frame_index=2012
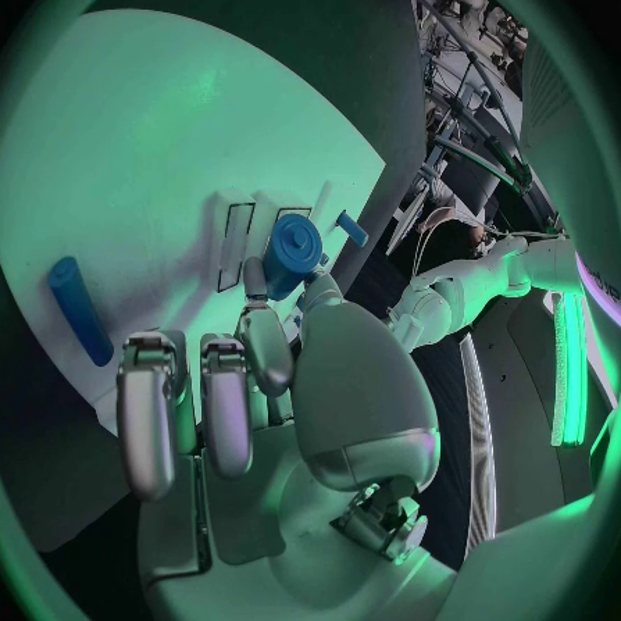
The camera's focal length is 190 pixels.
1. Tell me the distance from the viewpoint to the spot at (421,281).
32.1 cm
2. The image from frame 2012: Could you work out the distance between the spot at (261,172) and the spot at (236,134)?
3.0 cm
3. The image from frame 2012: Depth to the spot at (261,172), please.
10.6 cm
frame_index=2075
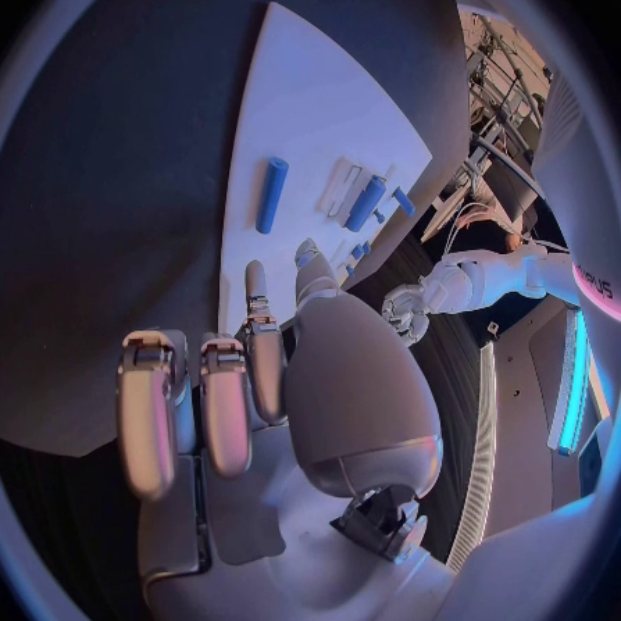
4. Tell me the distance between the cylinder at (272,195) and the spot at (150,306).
12.9 cm
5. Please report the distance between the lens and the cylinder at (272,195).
12.2 cm
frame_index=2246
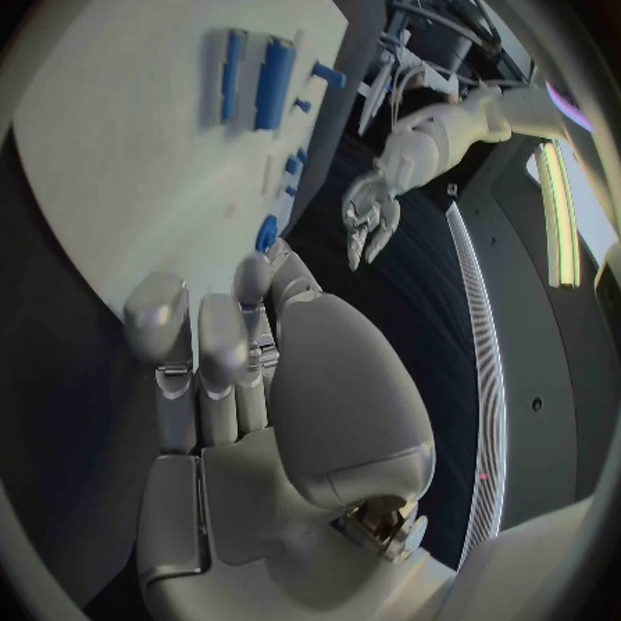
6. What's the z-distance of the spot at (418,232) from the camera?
157.5 cm
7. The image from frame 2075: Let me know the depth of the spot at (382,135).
16.6 cm
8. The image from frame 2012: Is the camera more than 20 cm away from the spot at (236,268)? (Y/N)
N
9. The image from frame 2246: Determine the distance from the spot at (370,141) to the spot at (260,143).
253.2 cm
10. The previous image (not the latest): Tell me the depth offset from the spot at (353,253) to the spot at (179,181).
-28.6 cm
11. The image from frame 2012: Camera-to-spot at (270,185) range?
11.7 cm
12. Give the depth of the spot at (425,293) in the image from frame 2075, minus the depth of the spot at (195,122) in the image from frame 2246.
29.3 cm
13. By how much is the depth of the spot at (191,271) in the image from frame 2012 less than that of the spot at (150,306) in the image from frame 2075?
2.1 cm
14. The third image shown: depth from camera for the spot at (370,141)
196.9 cm
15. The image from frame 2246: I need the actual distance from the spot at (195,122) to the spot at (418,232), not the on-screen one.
192.3 cm
